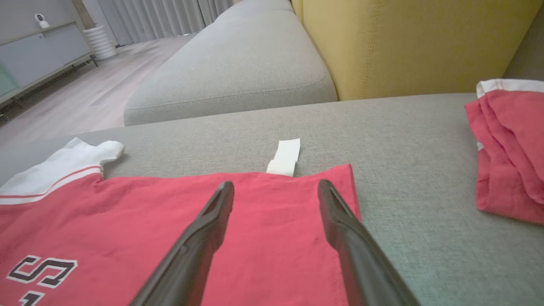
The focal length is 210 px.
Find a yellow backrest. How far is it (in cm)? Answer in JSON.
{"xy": [403, 42], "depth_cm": 35.7}
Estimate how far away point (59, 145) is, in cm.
33.8
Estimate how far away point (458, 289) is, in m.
0.123
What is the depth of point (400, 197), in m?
0.173
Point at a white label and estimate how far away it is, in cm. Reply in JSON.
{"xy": [285, 157], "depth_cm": 22.4}
